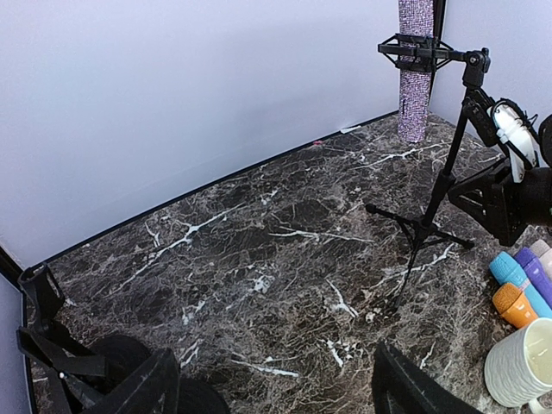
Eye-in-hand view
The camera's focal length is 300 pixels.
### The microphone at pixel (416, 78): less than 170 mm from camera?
no

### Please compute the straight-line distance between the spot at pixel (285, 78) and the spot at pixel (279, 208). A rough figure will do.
263 mm

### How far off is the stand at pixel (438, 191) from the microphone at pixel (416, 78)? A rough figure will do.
146 mm

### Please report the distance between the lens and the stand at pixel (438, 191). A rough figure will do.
343 mm

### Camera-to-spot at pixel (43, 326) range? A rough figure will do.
202 mm

